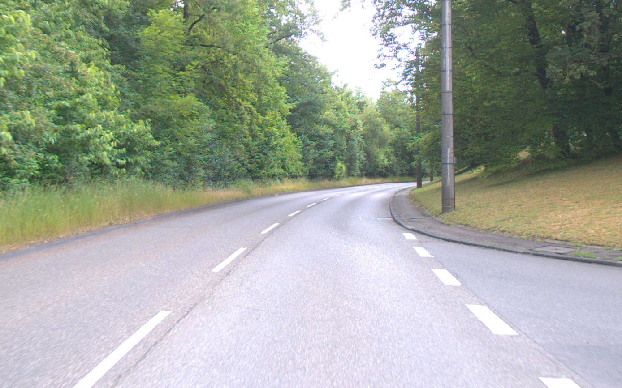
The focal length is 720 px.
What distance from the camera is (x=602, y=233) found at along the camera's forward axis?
532 inches

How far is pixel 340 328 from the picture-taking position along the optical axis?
23.1 ft

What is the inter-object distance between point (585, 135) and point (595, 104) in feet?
5.36

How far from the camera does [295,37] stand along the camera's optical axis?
195 ft

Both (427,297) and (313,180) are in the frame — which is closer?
(427,297)

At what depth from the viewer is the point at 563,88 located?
29006mm

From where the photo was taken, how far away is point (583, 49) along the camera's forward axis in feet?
74.3

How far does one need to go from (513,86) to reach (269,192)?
679 inches

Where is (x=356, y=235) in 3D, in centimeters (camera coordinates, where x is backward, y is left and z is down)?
(-1677, -105, 91)

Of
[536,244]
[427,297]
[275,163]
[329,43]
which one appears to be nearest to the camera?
[427,297]

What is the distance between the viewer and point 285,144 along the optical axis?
169 ft

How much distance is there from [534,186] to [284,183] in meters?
26.5

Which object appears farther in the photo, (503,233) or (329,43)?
(329,43)

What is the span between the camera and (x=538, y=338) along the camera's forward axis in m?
6.81

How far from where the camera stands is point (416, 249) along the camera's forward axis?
14143 mm

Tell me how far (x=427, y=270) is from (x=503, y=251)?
10.2ft

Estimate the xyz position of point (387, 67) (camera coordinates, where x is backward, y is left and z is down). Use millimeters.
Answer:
(-28242, -2998, -4737)

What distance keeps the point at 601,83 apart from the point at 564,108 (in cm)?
160

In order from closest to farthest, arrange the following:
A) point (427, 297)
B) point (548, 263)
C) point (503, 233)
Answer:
1. point (427, 297)
2. point (548, 263)
3. point (503, 233)

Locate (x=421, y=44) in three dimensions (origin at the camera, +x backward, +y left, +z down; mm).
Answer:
(-25569, -3960, -5084)

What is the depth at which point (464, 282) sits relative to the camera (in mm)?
10328

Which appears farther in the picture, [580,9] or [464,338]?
[580,9]

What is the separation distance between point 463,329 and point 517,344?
727mm
